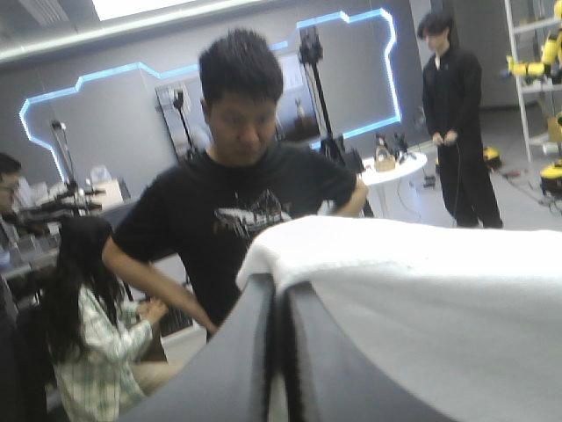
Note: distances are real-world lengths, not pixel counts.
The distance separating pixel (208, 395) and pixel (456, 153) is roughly 2.81 m.
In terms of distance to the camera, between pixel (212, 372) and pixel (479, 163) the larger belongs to pixel (479, 163).
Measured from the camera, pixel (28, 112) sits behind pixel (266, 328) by 3.86 m.
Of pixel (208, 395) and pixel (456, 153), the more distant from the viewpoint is pixel (456, 153).
